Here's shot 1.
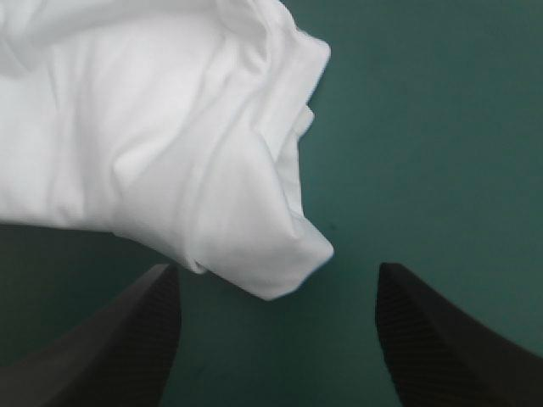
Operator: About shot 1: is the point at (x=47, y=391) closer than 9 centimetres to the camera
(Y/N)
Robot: Y
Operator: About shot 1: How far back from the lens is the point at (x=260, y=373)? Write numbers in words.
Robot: twenty-four centimetres
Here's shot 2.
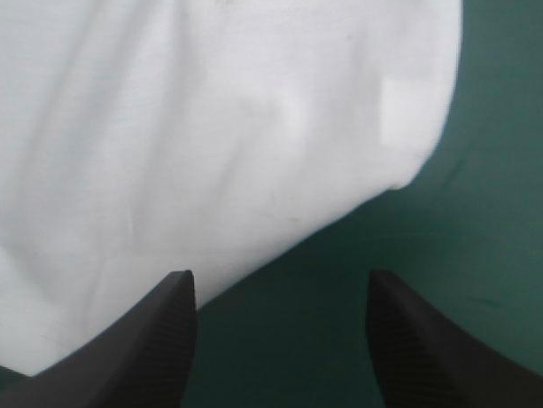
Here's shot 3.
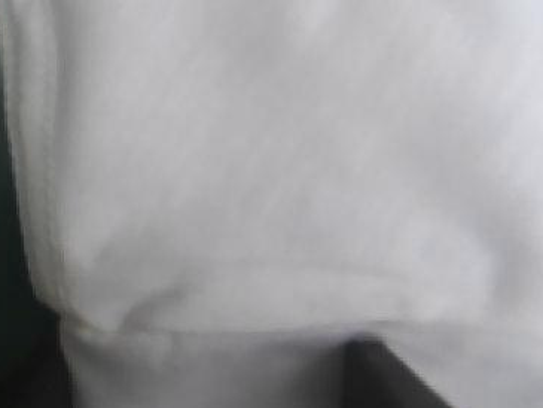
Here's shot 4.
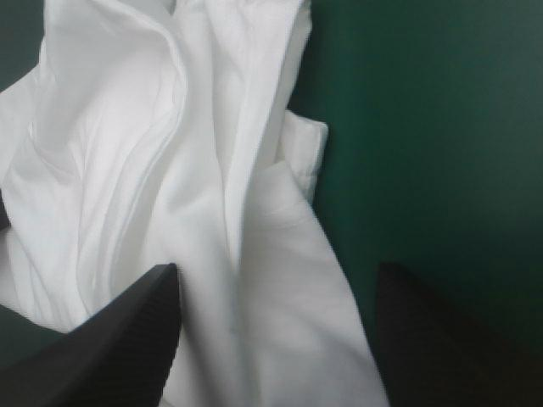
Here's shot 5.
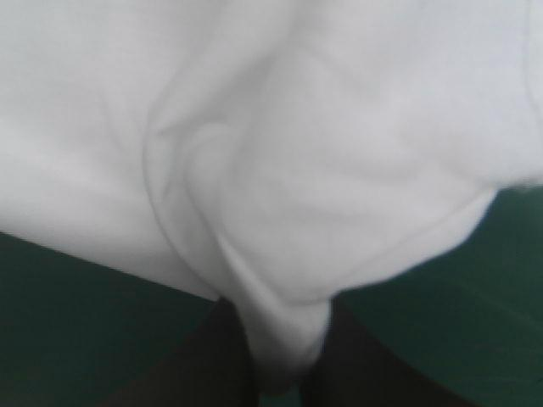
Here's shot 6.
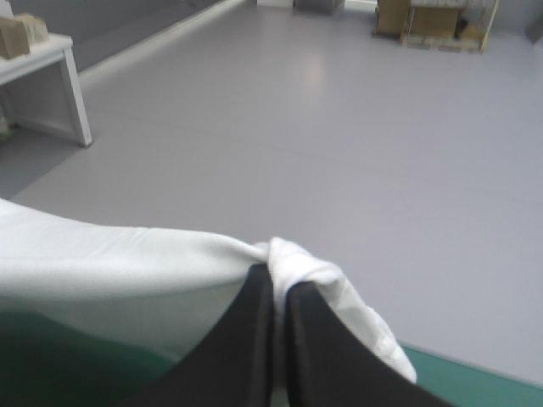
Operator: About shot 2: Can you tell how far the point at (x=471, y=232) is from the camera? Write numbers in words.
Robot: fifteen centimetres
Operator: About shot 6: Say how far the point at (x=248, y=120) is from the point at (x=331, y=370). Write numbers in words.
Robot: two hundred forty-eight centimetres
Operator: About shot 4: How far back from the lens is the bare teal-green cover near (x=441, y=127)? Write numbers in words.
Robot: twelve centimetres
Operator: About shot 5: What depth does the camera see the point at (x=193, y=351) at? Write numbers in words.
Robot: eight centimetres
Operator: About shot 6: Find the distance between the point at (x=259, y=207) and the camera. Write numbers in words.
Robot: one hundred eighty-one centimetres
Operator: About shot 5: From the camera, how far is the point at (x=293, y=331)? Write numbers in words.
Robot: ten centimetres
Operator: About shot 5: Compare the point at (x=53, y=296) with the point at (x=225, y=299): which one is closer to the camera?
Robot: the point at (x=225, y=299)
